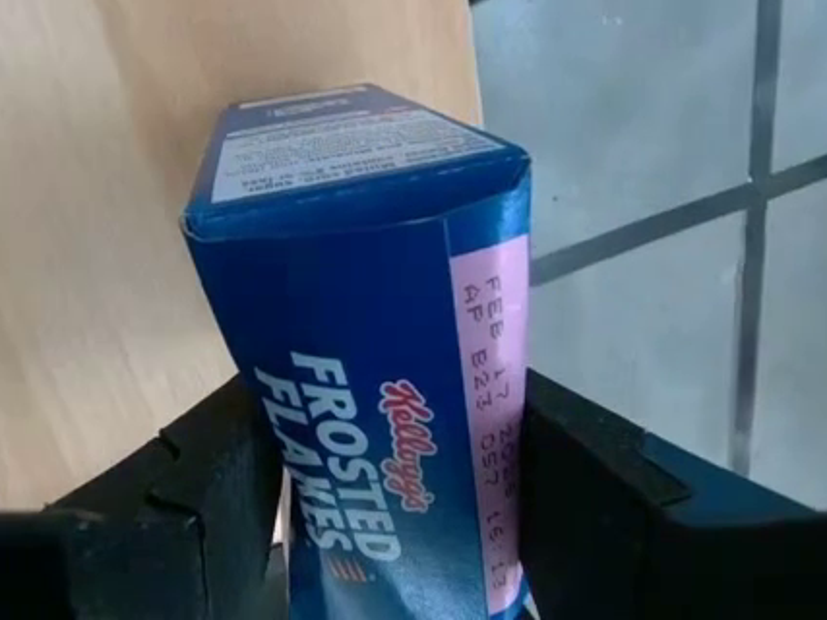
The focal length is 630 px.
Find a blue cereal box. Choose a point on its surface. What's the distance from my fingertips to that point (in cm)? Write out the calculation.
Where the fingertips would meet: pixel (392, 379), depth ≈ 10.9 cm
Blue cereal box: pixel (367, 310), depth ≈ 7.0 cm
Ahead = object depth − fingertip depth = 7.0 − 10.9 = -3.9 cm
Right of the fingertips ≈ -0.7 cm
Down from the fingertips ≈ -1.4 cm
Straight-line distance = √(ahead² + right² + down²) = √((-3.9)² + (-0.7)² + (-1.4)²) = 4.2 cm
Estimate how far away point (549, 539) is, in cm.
7.9
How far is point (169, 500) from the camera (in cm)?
6.0
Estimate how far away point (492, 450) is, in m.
0.081
